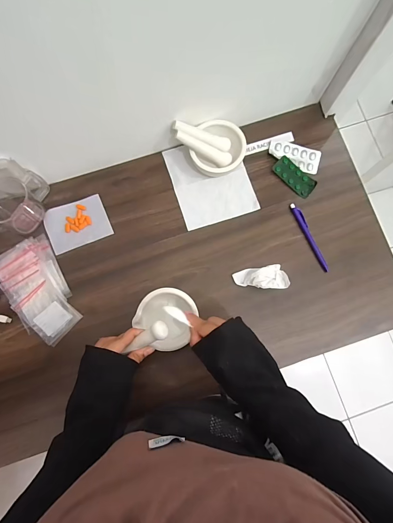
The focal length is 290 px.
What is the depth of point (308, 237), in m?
0.530
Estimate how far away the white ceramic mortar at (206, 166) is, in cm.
53.5
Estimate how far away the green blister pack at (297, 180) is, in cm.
54.5
